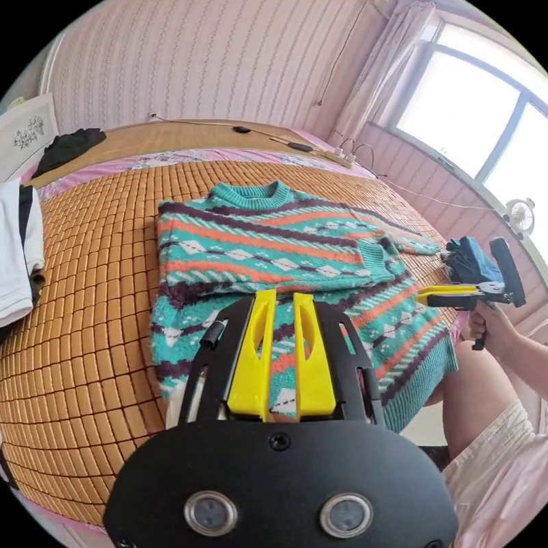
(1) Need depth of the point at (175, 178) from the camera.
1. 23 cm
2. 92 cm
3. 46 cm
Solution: 3.
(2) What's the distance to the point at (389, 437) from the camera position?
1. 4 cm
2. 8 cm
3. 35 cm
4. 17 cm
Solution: 1.
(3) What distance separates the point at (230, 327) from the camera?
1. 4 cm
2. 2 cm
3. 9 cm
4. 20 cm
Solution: 3.
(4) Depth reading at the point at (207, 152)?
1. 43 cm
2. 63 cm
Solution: 2.
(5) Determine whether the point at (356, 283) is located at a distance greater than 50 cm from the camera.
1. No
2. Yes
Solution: 1.
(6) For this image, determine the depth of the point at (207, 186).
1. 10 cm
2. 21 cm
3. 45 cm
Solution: 3.
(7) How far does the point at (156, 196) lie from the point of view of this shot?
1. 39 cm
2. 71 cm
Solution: 1.
